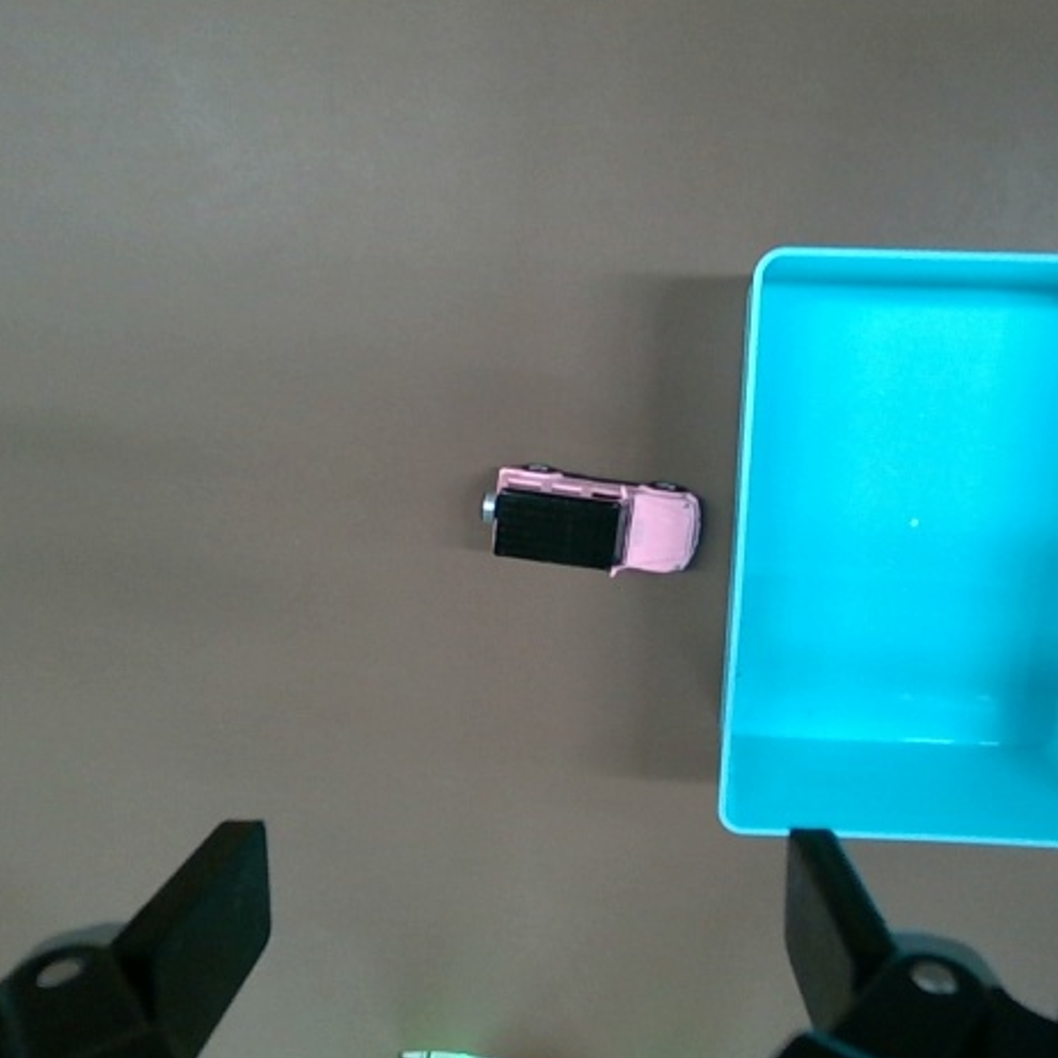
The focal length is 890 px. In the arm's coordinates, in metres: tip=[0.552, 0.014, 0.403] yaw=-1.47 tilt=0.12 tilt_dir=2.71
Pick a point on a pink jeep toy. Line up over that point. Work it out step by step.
Pink jeep toy: pixel (550, 516)
Going straight down, the gripper lands at: (606, 487)
Offset right in the picture ≈ -0.033 m
Offset up in the picture ≈ -0.016 m
Picture right, in the arm's axes = (cos(yaw), sin(yaw)) = (cos(-1.47), sin(-1.47)) = (0.101, -0.995)
Picture up, in the arm's axes = (-sin(yaw), cos(yaw)) = (0.995, 0.101)
Move = offset right * picture right + offset up * picture up = -0.033 * (0.101, -0.995) + (-0.016) * (0.995, 0.101) = (-0.019, 0.031) m
Target = tip + move = (0.552, 0.014) + (-0.019, 0.031) = (0.533, 0.045) m
Distance to move = sqrt((-0.019)^2 + 0.031^2) = 0.036 m
Lined up before moving (within 0.02 m)? 0.036 >= 0.02, so no
